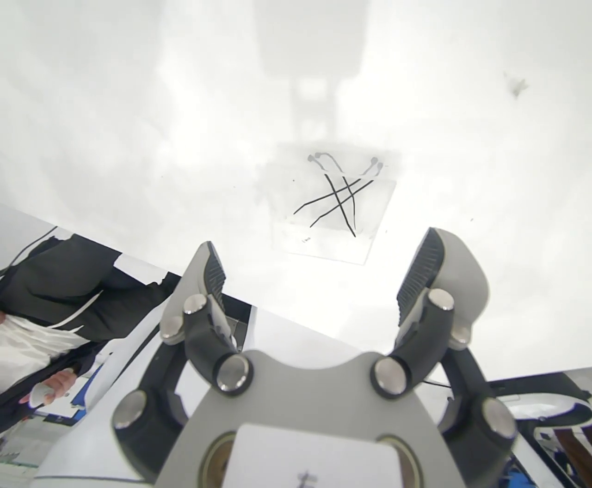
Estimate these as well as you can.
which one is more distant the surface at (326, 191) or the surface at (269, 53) surface at (326, 191)
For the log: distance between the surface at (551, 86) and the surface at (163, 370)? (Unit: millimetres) 248
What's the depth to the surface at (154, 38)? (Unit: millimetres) 142
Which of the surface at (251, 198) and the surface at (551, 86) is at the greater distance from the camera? surface at (251, 198)
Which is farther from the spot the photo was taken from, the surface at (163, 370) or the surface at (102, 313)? surface at (102, 313)
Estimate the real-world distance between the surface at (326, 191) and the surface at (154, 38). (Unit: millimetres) 165
